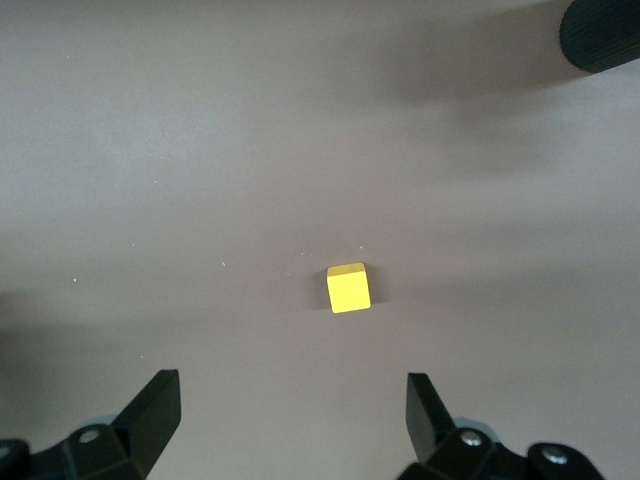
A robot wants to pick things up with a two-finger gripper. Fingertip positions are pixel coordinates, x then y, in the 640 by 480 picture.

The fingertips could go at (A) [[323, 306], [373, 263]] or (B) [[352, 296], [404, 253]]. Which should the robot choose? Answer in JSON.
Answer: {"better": "A", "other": "finger_hits_object"}

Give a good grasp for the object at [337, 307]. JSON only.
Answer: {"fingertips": [[322, 289], [374, 281]]}

